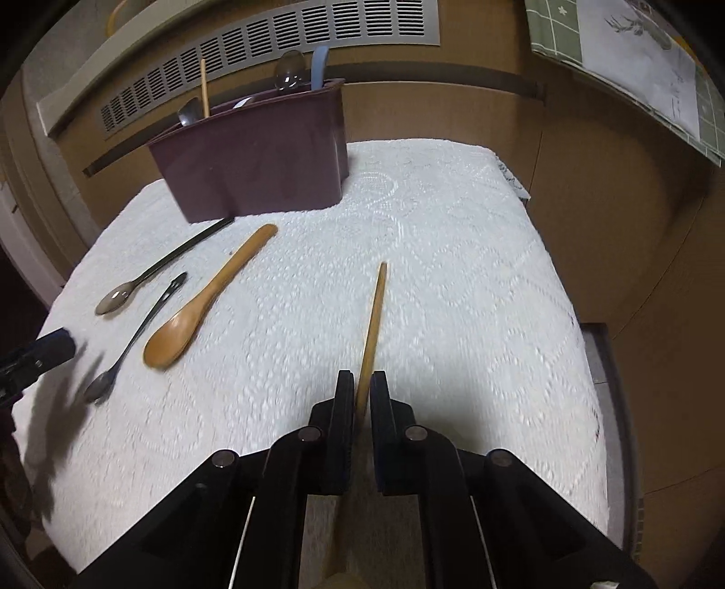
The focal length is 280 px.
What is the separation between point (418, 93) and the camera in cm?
26.9

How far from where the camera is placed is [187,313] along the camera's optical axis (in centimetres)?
15.8

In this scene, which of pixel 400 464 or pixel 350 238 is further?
pixel 350 238

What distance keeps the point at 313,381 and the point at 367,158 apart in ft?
0.86

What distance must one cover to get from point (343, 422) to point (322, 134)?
19.3 cm

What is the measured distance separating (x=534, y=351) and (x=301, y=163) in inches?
8.16

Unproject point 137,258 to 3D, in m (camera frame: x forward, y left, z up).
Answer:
(0.229, 0.244, 0.054)

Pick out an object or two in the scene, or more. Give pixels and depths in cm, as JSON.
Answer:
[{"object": "wooden chopstick", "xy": [374, 317], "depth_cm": 15.4}, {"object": "white cloth", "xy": [453, 295], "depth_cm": 15.8}]

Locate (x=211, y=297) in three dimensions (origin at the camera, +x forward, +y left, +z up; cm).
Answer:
(16.9, 10.1, 0.7)

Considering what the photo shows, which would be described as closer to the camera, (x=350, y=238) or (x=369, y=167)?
(x=350, y=238)

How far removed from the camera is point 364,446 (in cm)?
11.2

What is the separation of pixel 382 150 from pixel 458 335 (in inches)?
10.47

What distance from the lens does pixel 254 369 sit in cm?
14.1

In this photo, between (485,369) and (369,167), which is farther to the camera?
(369,167)

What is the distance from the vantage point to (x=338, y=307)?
0.530 ft

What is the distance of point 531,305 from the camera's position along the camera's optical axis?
146 millimetres

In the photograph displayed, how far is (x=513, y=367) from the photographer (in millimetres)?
126

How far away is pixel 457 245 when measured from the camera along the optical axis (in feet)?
0.60
